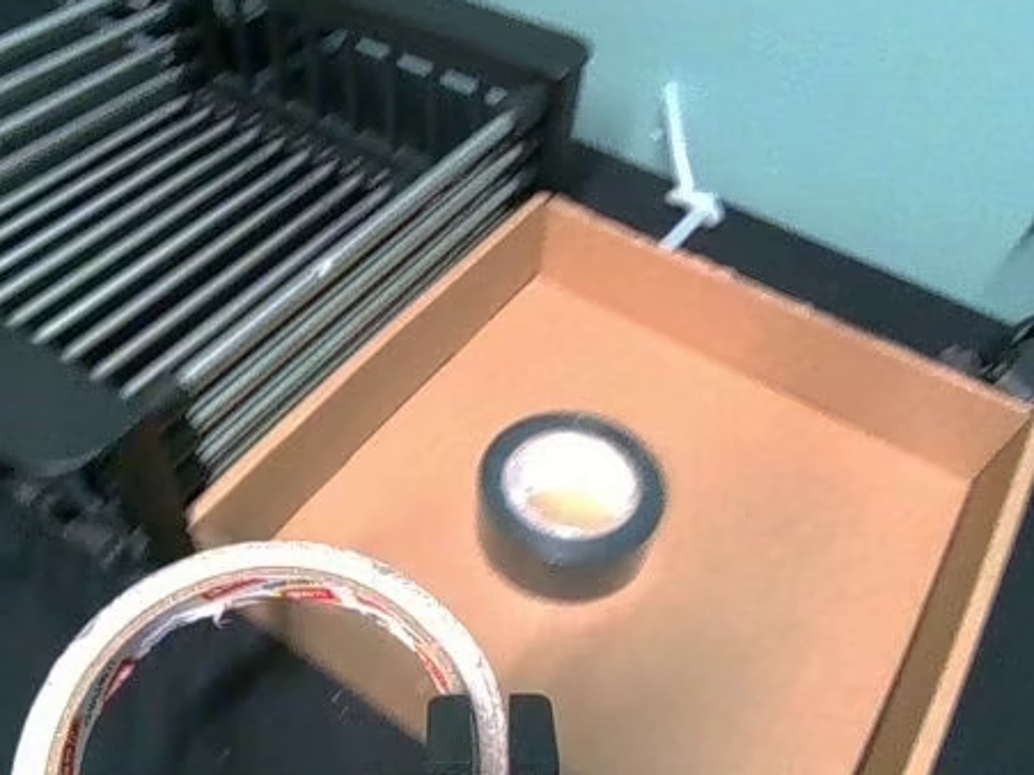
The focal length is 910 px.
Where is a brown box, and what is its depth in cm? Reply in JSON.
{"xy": [764, 684], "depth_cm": 27.1}
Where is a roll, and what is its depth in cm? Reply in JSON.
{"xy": [572, 489], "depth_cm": 28.7}
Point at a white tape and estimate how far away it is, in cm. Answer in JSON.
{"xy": [230, 578], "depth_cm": 18.7}
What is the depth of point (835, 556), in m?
0.302
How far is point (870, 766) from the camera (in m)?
0.247
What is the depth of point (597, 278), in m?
0.372
